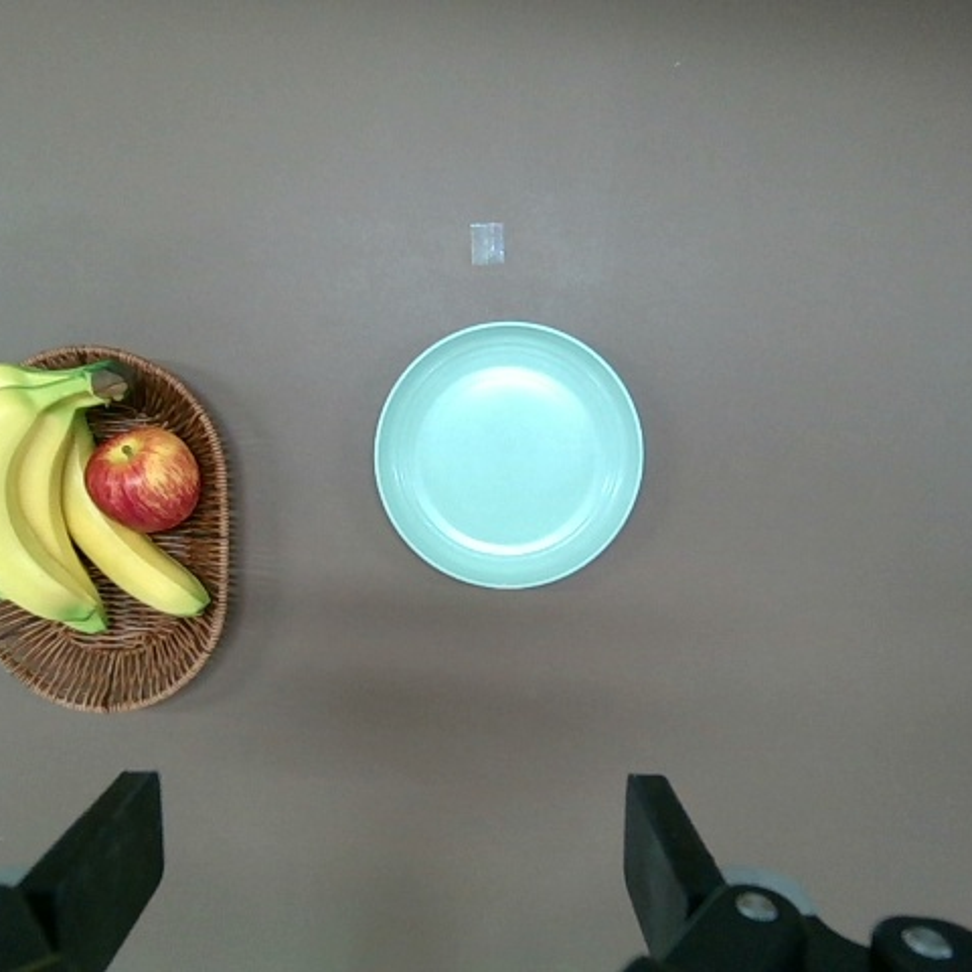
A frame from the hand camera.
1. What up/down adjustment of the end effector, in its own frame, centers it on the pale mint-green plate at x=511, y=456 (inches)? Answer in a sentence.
For the arm to point straight at the pale mint-green plate at x=511, y=456, its up/down shift in the gripper frame is 2.1 inches up.
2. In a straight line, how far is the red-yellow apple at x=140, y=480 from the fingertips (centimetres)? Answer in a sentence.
The gap between the jaw tips and the red-yellow apple at x=140, y=480 is about 44.1 centimetres.
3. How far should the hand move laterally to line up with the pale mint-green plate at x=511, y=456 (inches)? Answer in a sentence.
The side offset from the fingertips to the pale mint-green plate at x=511, y=456 works out to 2.3 inches right.
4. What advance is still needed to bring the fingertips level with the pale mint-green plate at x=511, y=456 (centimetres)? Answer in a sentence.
In the gripper's forward direction, the gap from the tips to the pale mint-green plate at x=511, y=456 measures 44.1 centimetres.
